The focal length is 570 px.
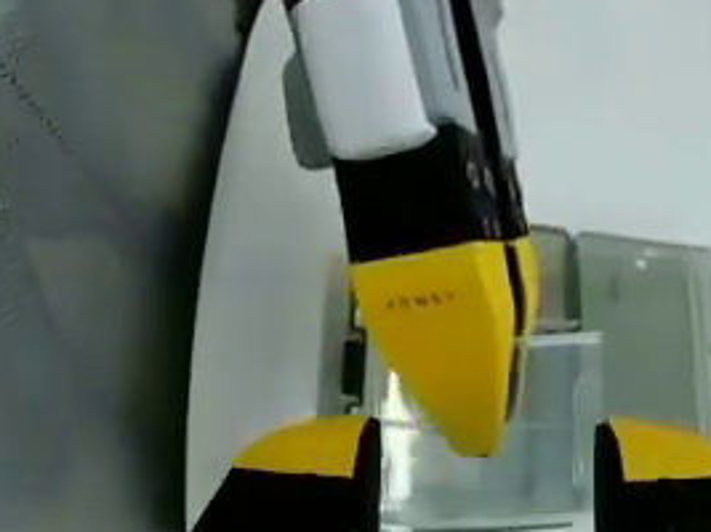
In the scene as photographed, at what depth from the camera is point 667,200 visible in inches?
13.90

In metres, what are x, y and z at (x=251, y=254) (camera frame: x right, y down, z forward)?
(-0.058, -0.005, 0.310)

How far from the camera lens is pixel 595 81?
0.372 meters

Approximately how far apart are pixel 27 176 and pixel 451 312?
0.198 meters

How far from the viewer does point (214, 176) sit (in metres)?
0.344

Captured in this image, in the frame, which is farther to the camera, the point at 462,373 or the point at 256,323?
the point at 256,323

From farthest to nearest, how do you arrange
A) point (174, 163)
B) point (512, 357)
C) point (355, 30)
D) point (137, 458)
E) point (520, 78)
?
point (520, 78), point (174, 163), point (137, 458), point (512, 357), point (355, 30)

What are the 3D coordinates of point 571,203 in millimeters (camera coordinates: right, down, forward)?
(138, -39, 343)

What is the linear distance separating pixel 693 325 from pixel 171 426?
1.030 feet

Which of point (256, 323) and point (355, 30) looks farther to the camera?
point (256, 323)

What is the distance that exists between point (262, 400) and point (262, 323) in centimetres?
4.1

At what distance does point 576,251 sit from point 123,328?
246mm

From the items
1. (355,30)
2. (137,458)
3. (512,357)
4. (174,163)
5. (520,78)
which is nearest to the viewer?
(355,30)

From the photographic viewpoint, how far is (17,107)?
20.0cm

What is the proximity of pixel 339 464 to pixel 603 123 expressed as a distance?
0.348 m

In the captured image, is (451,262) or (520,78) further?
(520,78)

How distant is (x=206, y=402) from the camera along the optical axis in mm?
287

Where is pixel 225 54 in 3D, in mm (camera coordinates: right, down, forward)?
(-87, -128, 333)

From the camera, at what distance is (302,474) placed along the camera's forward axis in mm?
93

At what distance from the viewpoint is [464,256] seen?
10.3 cm

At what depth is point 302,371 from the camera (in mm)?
298

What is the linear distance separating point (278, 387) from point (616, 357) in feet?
0.612

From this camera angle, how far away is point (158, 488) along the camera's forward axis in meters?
0.279
